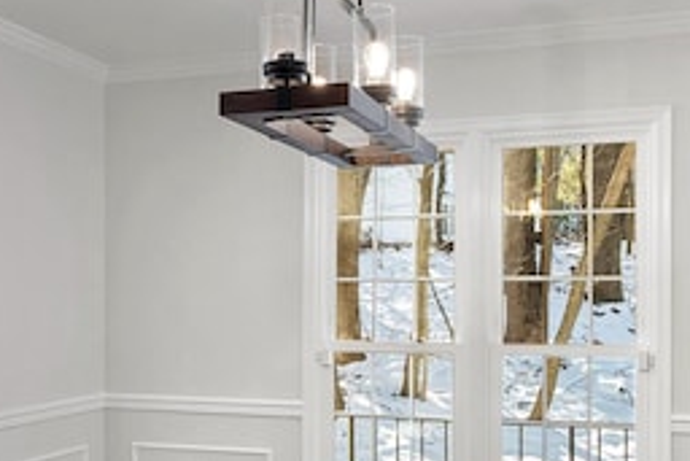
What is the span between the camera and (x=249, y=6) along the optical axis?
4060 mm

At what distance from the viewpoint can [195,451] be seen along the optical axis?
15.6 ft

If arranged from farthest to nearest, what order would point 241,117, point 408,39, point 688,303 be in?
point 688,303 > point 408,39 > point 241,117

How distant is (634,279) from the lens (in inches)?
167

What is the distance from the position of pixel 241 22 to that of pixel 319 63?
1863 millimetres

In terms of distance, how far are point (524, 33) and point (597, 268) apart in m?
1.05

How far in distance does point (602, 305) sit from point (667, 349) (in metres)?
0.33

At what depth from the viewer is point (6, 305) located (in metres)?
4.19

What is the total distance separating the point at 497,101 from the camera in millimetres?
4441

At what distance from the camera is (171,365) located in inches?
190

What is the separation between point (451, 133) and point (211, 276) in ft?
4.36

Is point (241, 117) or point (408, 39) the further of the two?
point (408, 39)

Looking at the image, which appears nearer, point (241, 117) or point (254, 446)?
point (241, 117)

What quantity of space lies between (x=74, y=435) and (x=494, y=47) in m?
2.64

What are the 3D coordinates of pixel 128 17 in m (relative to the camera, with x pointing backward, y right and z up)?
(-4.19, -0.91, 0.87)

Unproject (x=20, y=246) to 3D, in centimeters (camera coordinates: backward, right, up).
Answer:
(-431, -143, -7)

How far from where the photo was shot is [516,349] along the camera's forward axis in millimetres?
4378

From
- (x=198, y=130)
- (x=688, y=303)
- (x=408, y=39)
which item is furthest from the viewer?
(x=198, y=130)

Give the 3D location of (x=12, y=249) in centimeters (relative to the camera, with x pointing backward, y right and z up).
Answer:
(-425, -145, -9)

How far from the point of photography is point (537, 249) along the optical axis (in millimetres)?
4400

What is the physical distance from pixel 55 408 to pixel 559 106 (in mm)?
2630

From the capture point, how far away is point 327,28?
157 inches
